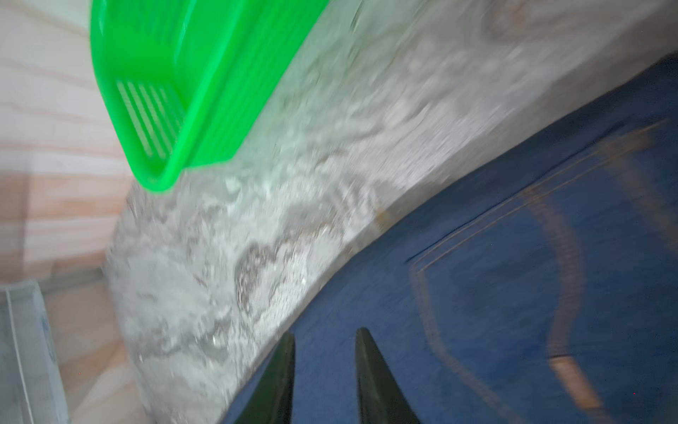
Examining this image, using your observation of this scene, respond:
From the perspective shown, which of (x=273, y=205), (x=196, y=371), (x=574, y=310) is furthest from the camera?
(x=196, y=371)

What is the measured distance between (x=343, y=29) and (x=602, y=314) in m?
0.268

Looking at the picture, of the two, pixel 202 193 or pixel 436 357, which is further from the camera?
pixel 202 193

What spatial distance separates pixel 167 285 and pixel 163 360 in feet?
0.603

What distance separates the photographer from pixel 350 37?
217 mm

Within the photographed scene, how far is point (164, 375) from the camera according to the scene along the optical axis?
0.532 metres

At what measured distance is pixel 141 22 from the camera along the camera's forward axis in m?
0.319

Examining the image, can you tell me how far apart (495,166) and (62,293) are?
3.430ft

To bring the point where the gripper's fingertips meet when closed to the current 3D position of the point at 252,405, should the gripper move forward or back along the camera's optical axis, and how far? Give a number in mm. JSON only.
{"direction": "back", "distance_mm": 32}

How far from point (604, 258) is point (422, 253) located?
95 mm

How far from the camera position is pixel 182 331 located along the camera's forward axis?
460 mm

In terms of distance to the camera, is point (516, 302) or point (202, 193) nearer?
point (516, 302)

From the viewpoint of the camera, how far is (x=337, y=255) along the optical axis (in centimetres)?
24.9

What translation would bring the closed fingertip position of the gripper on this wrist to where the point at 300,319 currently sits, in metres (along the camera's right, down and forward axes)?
(-0.023, 0.062, 0.163)

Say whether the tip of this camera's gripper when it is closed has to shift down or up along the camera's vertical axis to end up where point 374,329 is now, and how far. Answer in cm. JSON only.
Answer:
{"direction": "down", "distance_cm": 5.2}

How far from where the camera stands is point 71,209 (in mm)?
535

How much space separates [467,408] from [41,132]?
0.657 m

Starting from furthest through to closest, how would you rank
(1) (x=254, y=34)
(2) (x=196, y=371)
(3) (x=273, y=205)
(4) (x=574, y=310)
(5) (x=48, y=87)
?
(2) (x=196, y=371), (5) (x=48, y=87), (3) (x=273, y=205), (1) (x=254, y=34), (4) (x=574, y=310)

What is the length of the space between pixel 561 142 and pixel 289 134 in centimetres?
22.3

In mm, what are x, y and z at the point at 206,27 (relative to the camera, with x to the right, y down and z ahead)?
(-158, -230, 322)

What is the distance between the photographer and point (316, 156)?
250mm

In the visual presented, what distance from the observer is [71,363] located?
2.082 feet

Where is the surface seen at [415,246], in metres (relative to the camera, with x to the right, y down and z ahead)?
(0.072, 0.028, 0.185)

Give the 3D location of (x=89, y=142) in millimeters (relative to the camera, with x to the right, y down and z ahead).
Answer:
(-431, -113, 440)

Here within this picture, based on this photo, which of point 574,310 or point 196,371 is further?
point 196,371

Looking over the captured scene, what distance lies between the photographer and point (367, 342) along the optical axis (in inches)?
3.32

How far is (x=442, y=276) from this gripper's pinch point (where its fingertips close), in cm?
12.5
